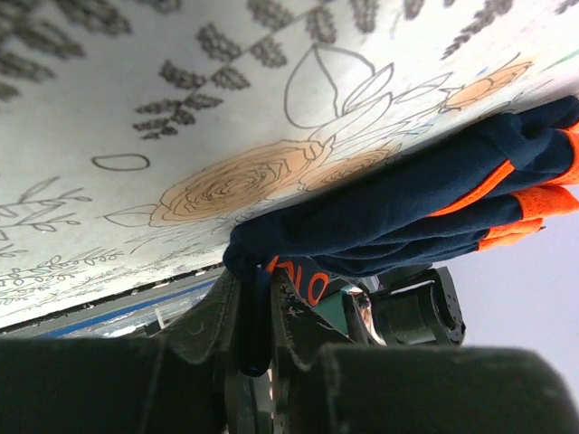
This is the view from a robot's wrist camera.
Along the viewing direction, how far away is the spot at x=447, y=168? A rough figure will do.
approximately 118 mm
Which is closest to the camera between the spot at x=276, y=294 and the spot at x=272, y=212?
the spot at x=276, y=294
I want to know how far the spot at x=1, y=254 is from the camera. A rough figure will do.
approximately 63 mm
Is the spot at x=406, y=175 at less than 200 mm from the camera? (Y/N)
Y
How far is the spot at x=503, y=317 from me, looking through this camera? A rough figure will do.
approximately 692 mm
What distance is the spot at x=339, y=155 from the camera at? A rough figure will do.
approximately 93 mm
